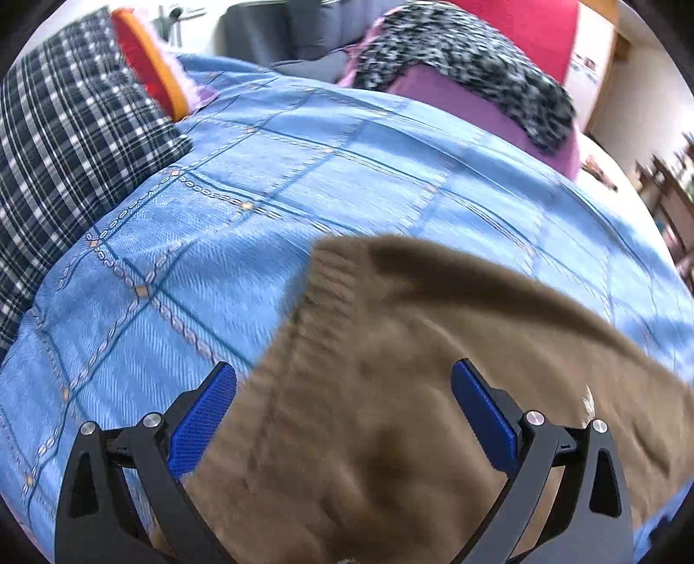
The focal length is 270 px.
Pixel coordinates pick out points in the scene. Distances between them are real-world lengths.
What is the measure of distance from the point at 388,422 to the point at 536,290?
0.525 ft

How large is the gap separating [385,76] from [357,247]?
0.77 metres

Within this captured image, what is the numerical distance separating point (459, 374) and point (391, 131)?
0.29 m

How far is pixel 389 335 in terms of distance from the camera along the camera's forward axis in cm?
17.0

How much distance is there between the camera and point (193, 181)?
0.23 metres

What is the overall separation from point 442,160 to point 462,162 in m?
0.03

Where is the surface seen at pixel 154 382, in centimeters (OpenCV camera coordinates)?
(-12.5, 6.2, 13.4)

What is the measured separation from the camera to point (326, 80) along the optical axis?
752 mm

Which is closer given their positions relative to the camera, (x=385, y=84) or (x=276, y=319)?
(x=276, y=319)

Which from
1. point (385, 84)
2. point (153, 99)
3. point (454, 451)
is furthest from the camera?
point (385, 84)

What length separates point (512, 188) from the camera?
10.40 inches

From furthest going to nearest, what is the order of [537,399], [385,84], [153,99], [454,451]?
[385,84] → [153,99] → [537,399] → [454,451]

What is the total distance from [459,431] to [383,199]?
7.57 inches

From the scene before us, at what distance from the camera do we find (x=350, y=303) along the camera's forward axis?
0.571 feet

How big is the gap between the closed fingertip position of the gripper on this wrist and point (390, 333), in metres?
0.05

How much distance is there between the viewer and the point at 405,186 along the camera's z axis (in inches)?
9.47

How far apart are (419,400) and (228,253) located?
6.46 inches

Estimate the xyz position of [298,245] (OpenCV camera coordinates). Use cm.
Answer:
(-3.4, -3.0, 19.2)

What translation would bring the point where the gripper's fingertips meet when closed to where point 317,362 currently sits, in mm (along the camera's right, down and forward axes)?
(-16, 9, 22)

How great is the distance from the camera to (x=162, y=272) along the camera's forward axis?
168mm

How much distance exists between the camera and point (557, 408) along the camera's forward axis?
5.69 inches

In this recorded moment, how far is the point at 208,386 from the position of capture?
88mm

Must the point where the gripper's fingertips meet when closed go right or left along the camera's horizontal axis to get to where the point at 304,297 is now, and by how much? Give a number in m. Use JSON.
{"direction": "left", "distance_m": 0.026}

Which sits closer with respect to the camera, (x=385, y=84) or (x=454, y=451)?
(x=454, y=451)

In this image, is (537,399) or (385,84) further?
(385,84)

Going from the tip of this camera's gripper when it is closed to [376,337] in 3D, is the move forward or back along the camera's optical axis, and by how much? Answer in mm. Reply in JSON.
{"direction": "forward", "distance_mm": 37}

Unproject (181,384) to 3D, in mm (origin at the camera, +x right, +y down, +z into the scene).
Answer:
(-102, 61, 137)
